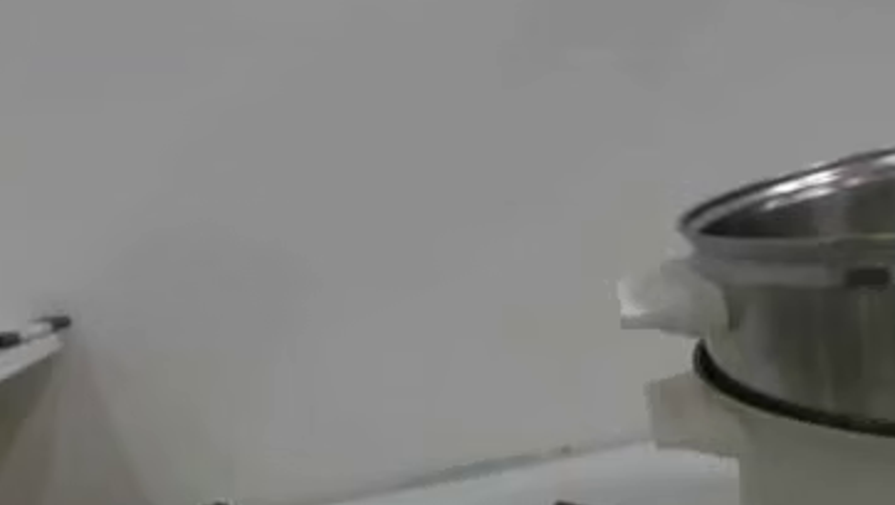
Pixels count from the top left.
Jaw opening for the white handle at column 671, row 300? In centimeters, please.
Something like 4.7 cm.

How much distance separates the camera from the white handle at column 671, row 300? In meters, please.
That's 0.366 m.

